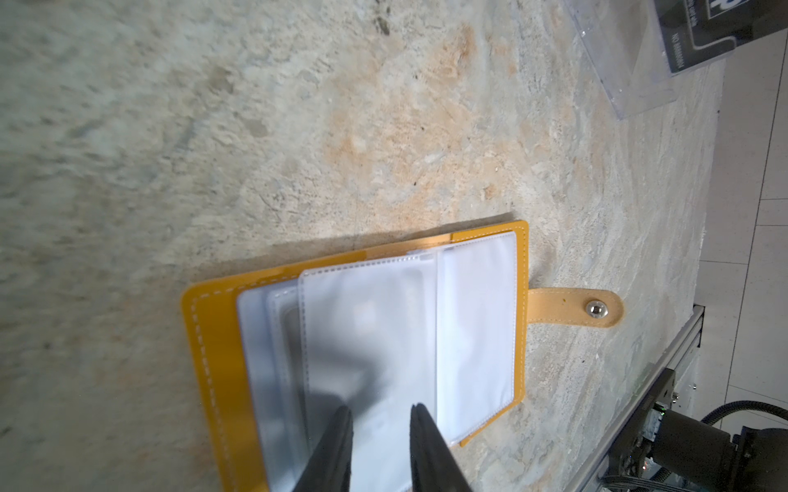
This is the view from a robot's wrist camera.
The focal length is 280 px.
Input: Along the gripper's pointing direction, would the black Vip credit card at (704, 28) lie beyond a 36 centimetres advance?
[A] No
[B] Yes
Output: A
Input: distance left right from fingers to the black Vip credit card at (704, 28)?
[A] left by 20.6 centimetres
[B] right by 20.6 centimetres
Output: B
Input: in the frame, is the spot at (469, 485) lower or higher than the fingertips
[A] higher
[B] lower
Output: B
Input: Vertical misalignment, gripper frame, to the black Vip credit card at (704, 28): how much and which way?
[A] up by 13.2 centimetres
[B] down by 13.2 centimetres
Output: A
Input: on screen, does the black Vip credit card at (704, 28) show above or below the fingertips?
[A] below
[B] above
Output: B
